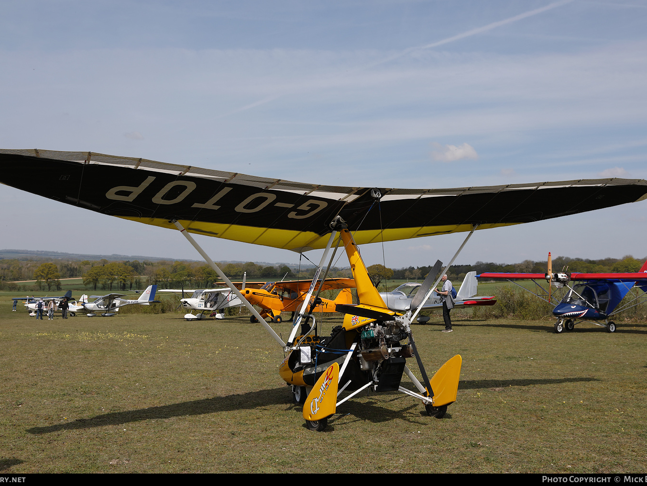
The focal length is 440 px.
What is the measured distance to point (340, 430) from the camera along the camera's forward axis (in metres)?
5.85

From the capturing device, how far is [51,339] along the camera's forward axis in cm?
1648

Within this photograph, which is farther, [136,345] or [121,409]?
[136,345]

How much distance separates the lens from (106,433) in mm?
5624

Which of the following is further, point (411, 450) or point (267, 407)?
point (267, 407)

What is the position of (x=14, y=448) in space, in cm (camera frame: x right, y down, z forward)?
(-353, 235, 503)

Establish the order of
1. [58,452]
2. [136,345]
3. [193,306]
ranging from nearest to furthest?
[58,452] < [136,345] < [193,306]

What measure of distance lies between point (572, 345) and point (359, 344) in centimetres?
1037

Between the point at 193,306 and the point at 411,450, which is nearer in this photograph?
the point at 411,450

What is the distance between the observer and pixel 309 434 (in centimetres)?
566

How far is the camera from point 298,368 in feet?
22.3

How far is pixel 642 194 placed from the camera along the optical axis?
7.06 metres

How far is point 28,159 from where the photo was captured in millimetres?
4093

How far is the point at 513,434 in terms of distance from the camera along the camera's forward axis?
18.1 feet

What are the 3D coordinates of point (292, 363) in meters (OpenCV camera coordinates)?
(-0.49, 1.88, 6.89)

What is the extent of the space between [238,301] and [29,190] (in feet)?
83.9

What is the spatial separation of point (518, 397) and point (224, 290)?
79.6 ft

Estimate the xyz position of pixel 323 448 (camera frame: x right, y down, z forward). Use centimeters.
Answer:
(0, 235, 507)

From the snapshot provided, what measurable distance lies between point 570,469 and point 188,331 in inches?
724

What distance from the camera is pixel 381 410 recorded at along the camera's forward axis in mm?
6952

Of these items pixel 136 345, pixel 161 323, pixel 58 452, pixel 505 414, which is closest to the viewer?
pixel 58 452

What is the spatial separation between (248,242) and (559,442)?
5.17 m

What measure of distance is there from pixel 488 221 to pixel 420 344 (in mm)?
7561
